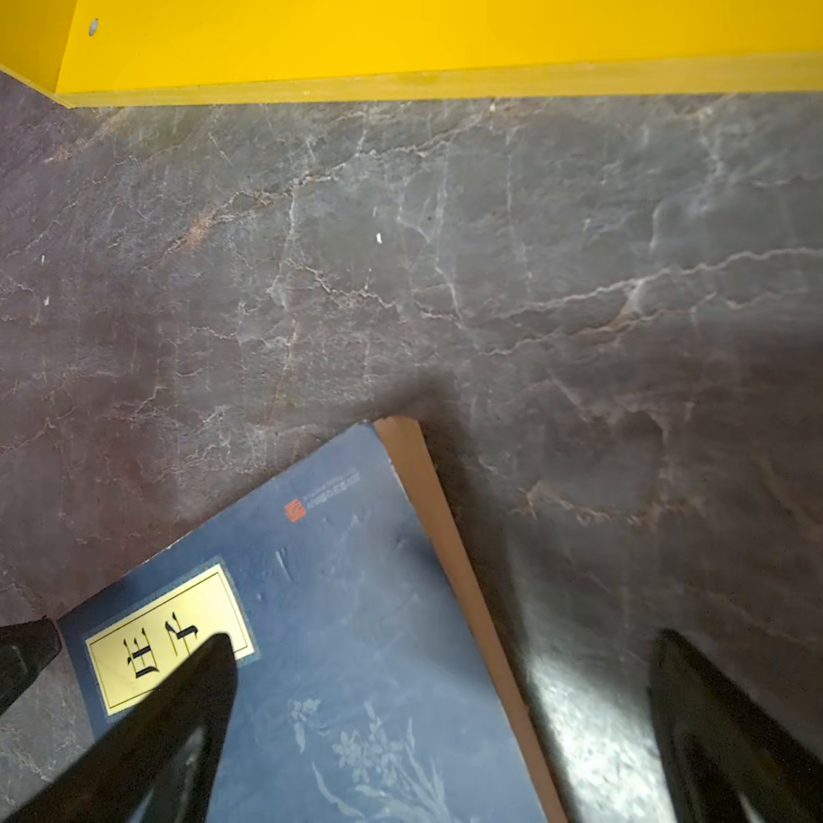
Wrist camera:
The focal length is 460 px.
Horizontal move in the image needed to bring the yellow label seen at (138, 649) to the outermost navy book seen at (381, 724): right.
Gripper direction (vertical, image) to get away from the outermost navy book seen at (381, 724): up.
